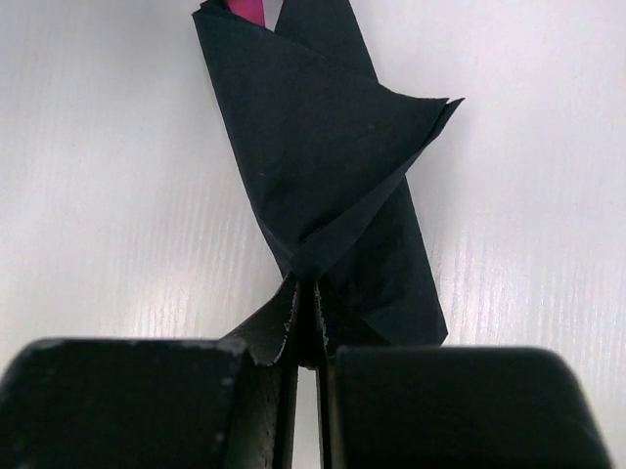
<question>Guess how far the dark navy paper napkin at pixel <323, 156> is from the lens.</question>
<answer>160 mm</answer>
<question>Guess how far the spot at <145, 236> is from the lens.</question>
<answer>172 mm</answer>
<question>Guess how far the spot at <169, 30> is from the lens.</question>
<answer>175 mm</answer>
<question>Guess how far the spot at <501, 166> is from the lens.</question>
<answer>163 mm</answer>
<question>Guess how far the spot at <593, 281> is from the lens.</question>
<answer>159 mm</answer>
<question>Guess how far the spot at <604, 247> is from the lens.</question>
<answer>159 mm</answer>
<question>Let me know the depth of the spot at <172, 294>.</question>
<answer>171 mm</answer>
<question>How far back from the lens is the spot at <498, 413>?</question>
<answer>31 mm</answer>
